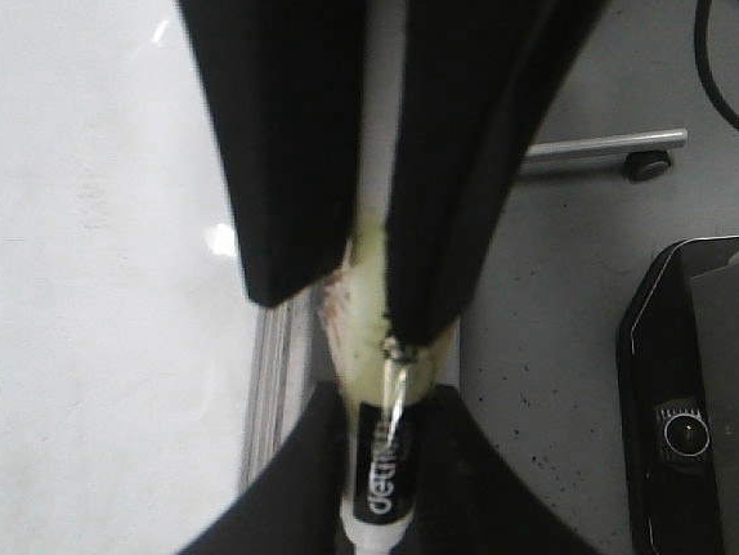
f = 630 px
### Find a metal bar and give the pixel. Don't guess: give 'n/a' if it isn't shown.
604,143

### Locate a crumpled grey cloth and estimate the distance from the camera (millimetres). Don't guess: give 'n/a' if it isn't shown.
n/a

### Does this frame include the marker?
yes

